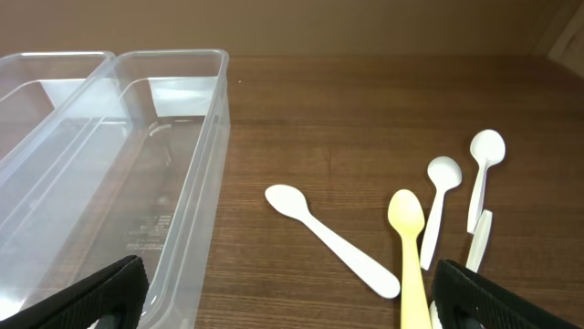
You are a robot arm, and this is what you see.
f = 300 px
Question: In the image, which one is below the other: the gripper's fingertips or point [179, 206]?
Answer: In the image, the gripper's fingertips are below point [179, 206].

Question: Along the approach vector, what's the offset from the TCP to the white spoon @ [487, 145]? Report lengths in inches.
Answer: Looks like 10.3 inches.

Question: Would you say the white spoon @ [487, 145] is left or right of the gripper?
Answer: Should be right.

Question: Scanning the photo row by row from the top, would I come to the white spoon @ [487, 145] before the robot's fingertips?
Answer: Yes.

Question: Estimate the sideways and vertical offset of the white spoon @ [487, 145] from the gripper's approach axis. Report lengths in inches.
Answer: The gripper should go 9.3 inches right and 2.2 inches down.

